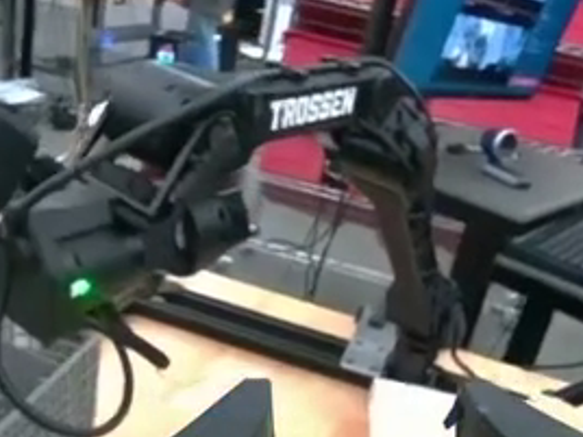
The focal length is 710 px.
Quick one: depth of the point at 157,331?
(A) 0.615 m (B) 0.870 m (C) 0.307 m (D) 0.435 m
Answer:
B
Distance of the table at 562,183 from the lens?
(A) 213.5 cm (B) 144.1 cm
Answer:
B
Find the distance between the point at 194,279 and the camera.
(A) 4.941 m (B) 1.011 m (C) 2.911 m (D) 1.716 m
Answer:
B
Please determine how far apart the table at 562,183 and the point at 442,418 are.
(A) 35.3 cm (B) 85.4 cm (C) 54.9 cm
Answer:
B
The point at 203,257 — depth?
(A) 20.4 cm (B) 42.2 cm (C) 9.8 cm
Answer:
B
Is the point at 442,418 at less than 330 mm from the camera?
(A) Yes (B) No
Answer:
B
